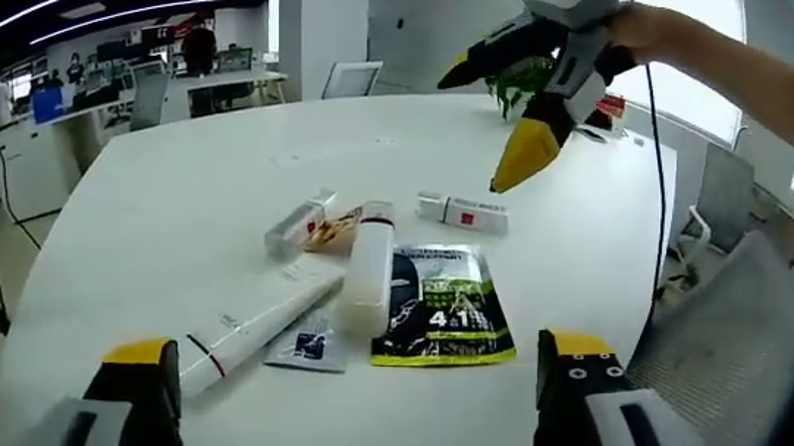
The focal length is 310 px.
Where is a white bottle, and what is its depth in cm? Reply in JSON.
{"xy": [364, 276], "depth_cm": 24.1}
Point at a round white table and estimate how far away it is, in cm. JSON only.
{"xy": [172, 182], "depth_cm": 49.0}
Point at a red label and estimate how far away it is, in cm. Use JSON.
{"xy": [461, 213], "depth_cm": 37.3}
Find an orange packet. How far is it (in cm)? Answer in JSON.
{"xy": [336, 228], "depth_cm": 34.9}
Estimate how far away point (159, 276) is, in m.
0.279
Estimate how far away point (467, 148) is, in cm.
67.9
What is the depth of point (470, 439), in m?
0.147
